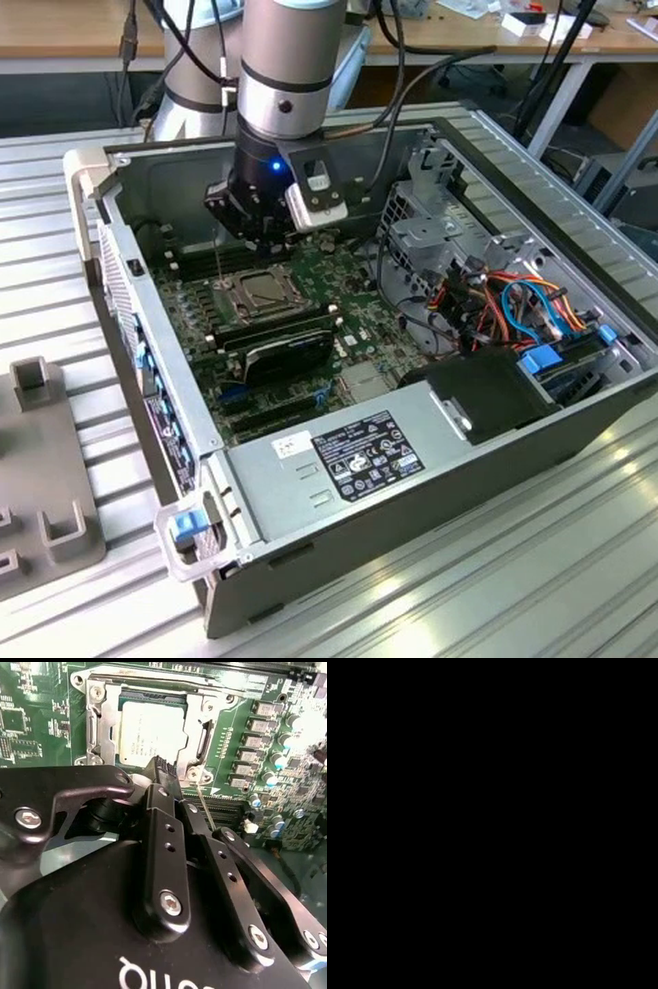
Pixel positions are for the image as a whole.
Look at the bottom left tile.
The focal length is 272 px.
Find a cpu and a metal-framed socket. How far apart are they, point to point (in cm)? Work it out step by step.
Cpu: at (151, 730), depth ~ 17.5 cm
Metal-framed socket: at (101, 723), depth ~ 17.5 cm
Offset across the image ~ 3.3 cm
Depth offset = 17.5 - 17.5 = 0.0 cm
Total distance = sqrt(offset across the image**2 + depth offset**2) = sqrt(3.3**2 + 0.0**2) = 3.3 cm
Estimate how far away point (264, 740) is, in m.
0.18
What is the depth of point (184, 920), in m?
0.07
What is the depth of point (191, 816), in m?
0.12
